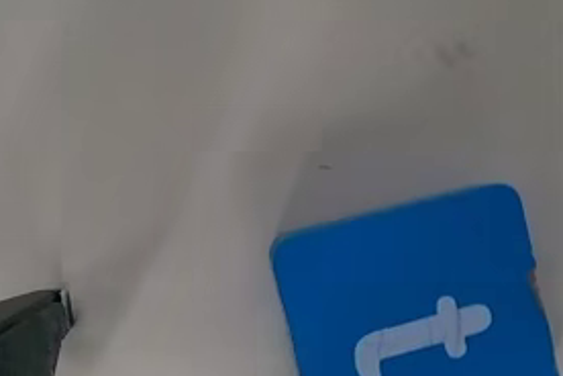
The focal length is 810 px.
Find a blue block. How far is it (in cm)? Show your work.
Position in the image: (415, 315)
Endpoints: (298, 363), (538, 305)
Apparent size = √((538 - 298)² + (363 - 305)²) = 247 px
True size ≈ 3.1 cm
Distance = focal length · true size / apparent size = 810 · 3.1 / 247 = 10.2 cm
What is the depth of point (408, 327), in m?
0.10
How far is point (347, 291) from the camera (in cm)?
9.9
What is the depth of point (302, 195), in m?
0.11
